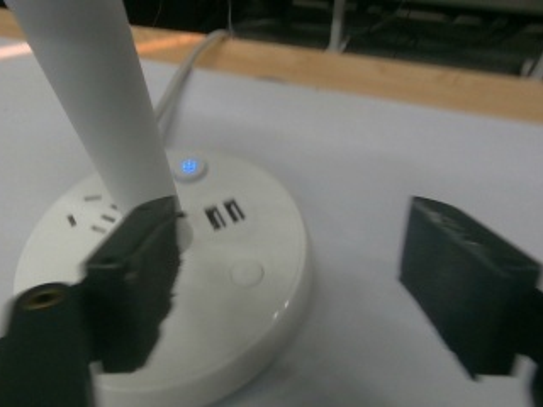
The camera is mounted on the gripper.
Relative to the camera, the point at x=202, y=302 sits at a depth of 13 cm.
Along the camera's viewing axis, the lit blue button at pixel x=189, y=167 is 17 cm out.
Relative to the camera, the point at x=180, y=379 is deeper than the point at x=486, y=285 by 4 cm.
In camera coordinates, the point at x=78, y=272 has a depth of 14 cm.
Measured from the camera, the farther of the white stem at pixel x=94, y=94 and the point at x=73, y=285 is the white stem at pixel x=94, y=94.
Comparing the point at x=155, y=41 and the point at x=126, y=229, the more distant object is the point at x=155, y=41.
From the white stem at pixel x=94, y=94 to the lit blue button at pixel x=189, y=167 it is 9 cm.
